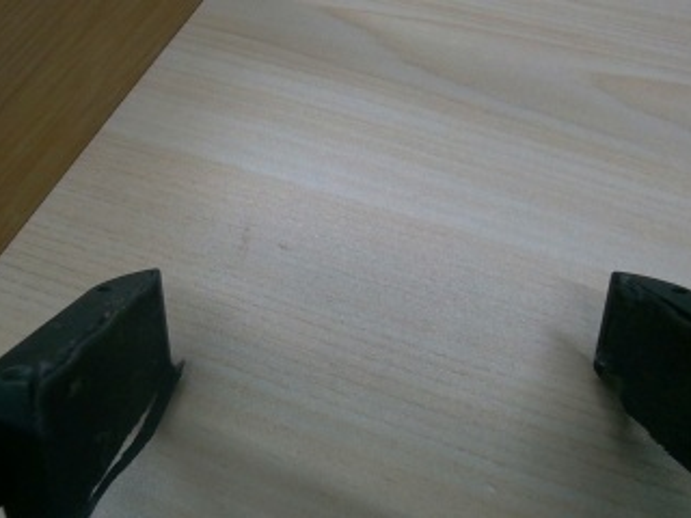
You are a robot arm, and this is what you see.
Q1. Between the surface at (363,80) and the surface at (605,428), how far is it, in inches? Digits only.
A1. 4.4

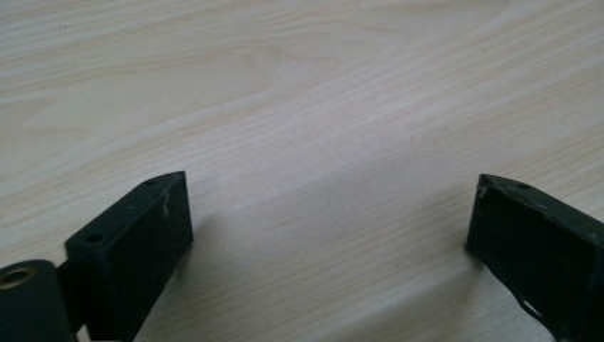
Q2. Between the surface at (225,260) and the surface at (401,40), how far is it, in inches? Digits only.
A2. 4.7

